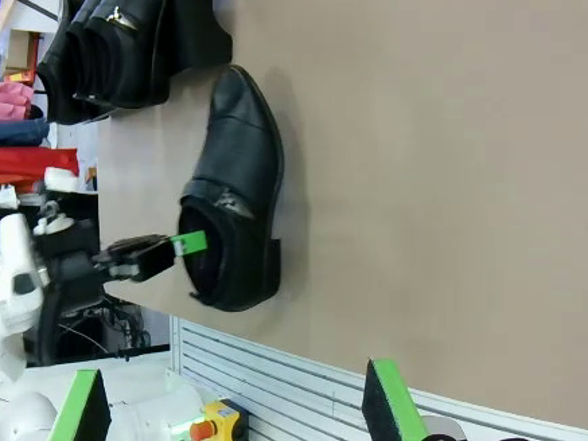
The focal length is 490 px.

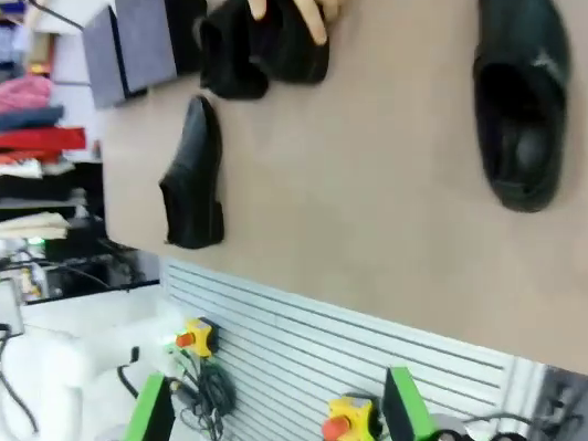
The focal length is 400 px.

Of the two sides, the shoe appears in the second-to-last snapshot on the left.
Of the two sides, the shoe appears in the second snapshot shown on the left.
